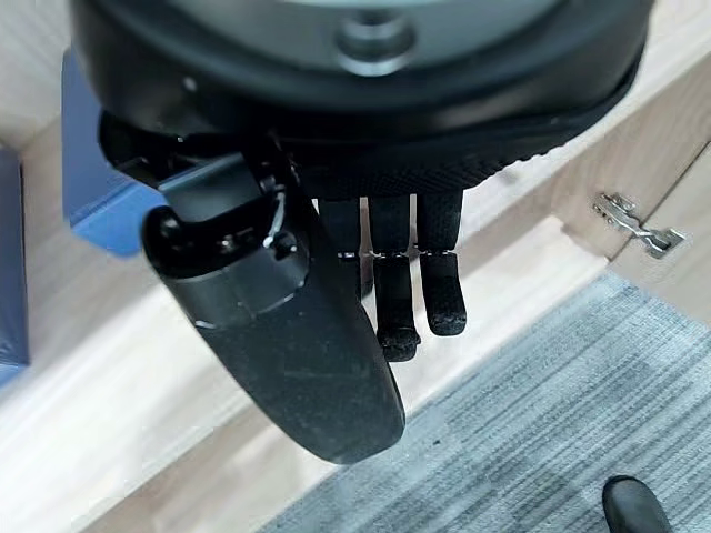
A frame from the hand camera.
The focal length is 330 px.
Prompt: The spot at x=342, y=290 and the spot at x=681, y=372: which of them is farther from the lens? Reply in plain English.
Response: The spot at x=681, y=372 is the farther one.

Prompt: The spot at x=20, y=197 and the spot at x=223, y=419: which of them is farther from the lens? Reply in plain English.
Response: The spot at x=20, y=197 is the farther one.

Prompt: The spot at x=418, y=480 and the spot at x=258, y=364: which of them is farther from the lens? Reply in plain English.
Response: The spot at x=418, y=480 is the farther one.

Prompt: If I drew a straight line from the spot at x=418, y=480 to the spot at x=681, y=372, how long would it be? Reply in plain English.
Response: It's about 438 millimeters.

Prompt: So how far away from us is the spot at x=420, y=439 in this picture? Reply in plain English.
Response: Somewhere near 575 millimeters.

Prompt: Based on this photo, what's the distance between the spot at x=223, y=419 and the spot at x=20, y=197? Reply in plain English.
Response: It's about 307 millimeters.

